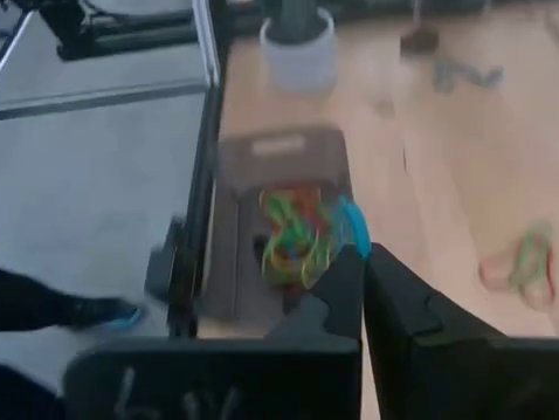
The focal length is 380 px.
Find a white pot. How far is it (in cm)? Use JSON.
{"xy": [302, 62], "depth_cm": 48.1}
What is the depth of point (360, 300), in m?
0.08
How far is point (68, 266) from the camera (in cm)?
126.6
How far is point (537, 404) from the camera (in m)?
0.04
